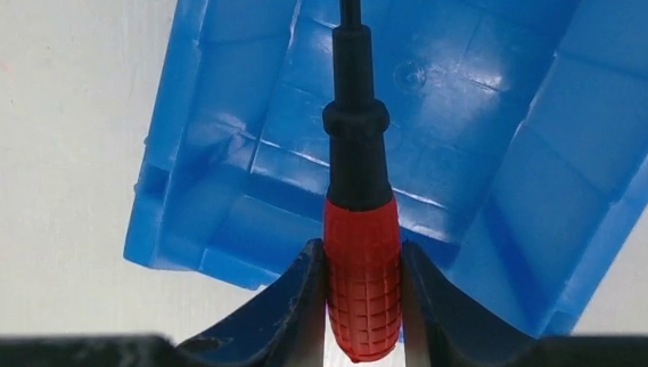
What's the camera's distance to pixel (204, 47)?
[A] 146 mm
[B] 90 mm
A
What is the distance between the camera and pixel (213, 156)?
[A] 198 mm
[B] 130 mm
A
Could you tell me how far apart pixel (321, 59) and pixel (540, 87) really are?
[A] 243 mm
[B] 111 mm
B
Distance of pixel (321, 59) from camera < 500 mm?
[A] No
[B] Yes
B
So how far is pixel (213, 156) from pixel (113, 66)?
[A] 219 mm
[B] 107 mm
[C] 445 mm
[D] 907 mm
B
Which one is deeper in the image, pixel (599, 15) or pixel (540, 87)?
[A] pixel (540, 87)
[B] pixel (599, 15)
A
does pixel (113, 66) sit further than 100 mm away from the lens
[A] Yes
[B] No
A
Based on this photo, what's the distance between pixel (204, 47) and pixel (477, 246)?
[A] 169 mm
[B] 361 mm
A
